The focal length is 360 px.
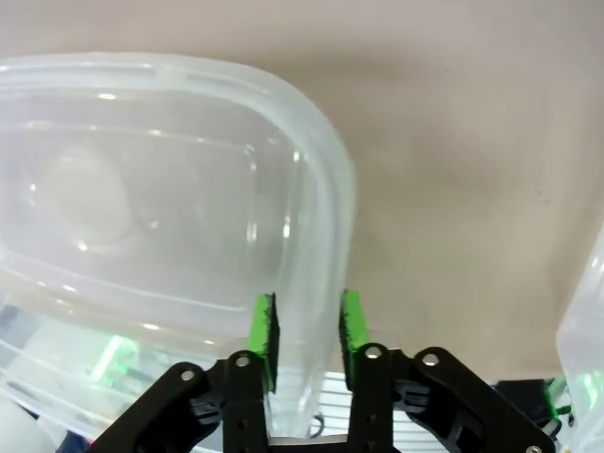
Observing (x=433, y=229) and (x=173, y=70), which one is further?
(x=433, y=229)

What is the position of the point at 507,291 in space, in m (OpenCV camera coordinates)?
(0.133, 0.041, 0.207)

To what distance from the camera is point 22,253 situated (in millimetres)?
234

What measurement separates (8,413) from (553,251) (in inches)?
20.49

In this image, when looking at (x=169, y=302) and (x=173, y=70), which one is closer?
(x=173, y=70)

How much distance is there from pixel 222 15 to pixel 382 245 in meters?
0.150

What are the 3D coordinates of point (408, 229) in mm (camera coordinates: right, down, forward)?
(59, 1, 197)

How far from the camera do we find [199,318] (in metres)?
0.234

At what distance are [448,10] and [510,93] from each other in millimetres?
52

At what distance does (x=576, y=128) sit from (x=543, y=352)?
0.557 ft

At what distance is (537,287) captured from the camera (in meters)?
0.203

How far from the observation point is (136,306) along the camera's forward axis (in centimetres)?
23.6

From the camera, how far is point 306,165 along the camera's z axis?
7.15 inches

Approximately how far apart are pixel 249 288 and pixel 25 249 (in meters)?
0.193

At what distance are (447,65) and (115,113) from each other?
18.0 cm

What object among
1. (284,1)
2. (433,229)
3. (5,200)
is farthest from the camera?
(5,200)

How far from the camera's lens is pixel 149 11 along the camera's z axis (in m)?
0.158

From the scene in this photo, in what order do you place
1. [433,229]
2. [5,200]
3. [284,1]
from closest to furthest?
[284,1]
[433,229]
[5,200]

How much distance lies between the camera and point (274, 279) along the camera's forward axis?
0.716 feet

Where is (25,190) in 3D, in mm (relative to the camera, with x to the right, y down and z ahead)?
(-206, -28, 215)

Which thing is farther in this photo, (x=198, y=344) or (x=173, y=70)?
(x=198, y=344)

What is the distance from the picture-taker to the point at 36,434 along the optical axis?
27.5 centimetres

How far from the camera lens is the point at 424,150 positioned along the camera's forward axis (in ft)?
0.580
